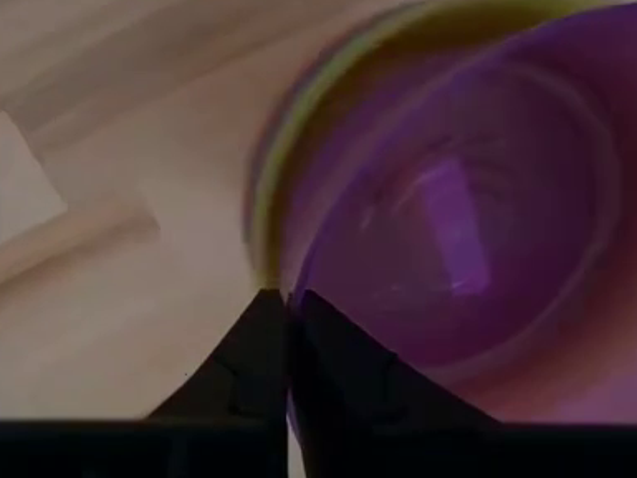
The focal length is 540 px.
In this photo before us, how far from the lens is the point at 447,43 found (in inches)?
7.96

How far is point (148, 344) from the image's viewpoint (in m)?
0.218

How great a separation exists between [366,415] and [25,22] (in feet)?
0.589

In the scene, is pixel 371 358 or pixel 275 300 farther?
pixel 275 300

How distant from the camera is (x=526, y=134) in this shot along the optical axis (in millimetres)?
160

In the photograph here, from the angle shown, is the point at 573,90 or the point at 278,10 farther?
the point at 278,10

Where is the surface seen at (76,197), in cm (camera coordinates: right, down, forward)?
(-9.1, -1.6, 19.2)

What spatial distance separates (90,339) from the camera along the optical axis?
21.1 centimetres

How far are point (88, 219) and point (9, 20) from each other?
7.5 centimetres

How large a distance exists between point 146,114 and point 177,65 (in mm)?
21

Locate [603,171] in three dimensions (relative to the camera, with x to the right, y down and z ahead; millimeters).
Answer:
(81, -20, 166)

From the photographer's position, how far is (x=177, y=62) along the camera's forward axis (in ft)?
0.609

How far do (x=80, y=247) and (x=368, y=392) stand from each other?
0.165 meters

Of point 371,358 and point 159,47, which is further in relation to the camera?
point 159,47

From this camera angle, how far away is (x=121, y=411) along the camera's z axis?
226 millimetres

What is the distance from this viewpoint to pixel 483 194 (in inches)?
6.48

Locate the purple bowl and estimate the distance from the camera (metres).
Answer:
[488, 209], 0.166 metres

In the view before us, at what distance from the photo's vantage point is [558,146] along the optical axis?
0.162 m
